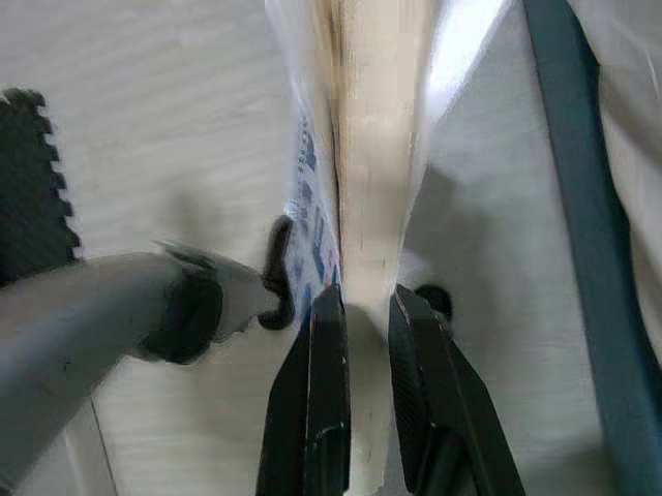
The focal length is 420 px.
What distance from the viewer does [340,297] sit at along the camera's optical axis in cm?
10.0

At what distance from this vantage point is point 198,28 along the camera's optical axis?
71.7 centimetres

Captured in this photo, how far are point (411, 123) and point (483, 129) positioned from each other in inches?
22.27

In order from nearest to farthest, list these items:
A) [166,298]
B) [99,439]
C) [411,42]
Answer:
1. [411,42]
2. [166,298]
3. [99,439]

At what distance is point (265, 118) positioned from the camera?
688 mm

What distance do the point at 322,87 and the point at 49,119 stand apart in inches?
35.78

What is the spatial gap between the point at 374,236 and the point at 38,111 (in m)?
0.955

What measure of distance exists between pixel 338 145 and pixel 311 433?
5.8 cm

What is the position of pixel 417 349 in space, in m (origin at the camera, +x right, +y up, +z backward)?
(0.016, -0.021, -0.079)

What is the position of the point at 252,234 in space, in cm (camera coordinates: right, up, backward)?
(-13.2, 1.0, -69.7)

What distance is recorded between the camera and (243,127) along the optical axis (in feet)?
2.293

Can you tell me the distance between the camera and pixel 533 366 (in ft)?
1.981

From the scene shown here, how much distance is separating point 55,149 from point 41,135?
39mm

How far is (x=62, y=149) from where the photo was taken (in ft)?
2.582

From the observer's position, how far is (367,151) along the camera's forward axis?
0.091 m

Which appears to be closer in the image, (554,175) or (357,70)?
(357,70)

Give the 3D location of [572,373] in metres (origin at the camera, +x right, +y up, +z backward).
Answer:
(0.342, -0.191, -0.591)

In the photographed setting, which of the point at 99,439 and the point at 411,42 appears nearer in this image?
the point at 411,42

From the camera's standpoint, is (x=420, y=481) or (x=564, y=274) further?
(x=564, y=274)

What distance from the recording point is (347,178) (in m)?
0.092

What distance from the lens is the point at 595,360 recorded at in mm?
575

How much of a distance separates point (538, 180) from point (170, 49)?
2.112ft

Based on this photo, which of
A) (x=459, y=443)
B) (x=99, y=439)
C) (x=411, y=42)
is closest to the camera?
(x=459, y=443)
